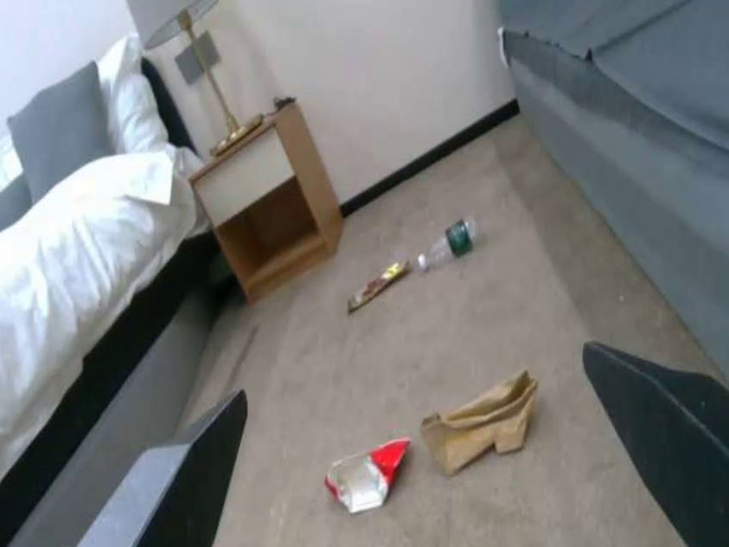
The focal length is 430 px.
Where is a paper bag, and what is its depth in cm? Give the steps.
Pixel: (481, 423)
Edge pixels: (431, 453), (533, 404)
Size in pixels = √((533 - 431)² + (453 - 404)²) = 113 px
Physical size ≈ 16.8 cm
Depth = focal length · physical size / size in pixels = 430 · 16.8 / 113 = 63.9 cm
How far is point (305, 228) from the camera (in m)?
1.82
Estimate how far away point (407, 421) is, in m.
0.81
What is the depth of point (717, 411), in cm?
8.6
